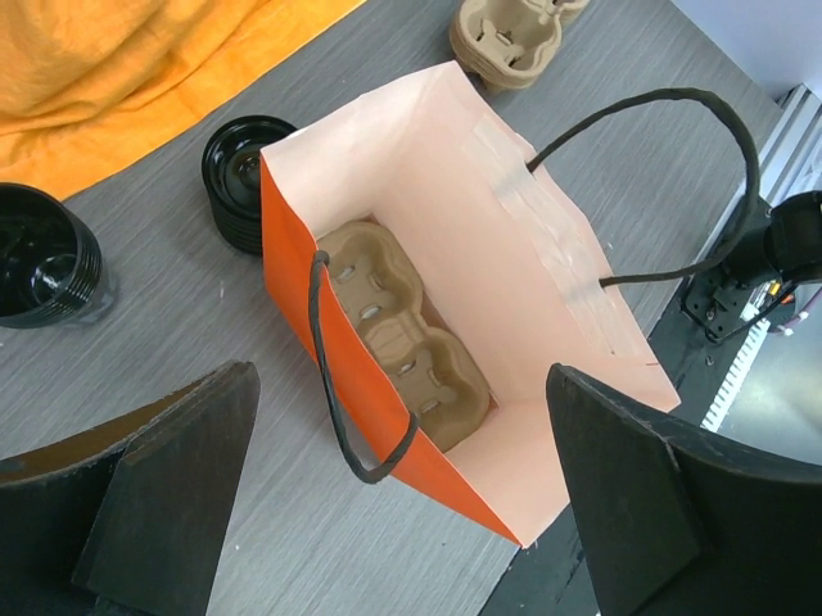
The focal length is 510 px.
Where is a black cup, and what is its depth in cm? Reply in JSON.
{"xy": [35, 263], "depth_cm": 38.1}
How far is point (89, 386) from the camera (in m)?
0.42
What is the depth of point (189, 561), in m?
0.10
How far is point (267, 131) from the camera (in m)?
0.40
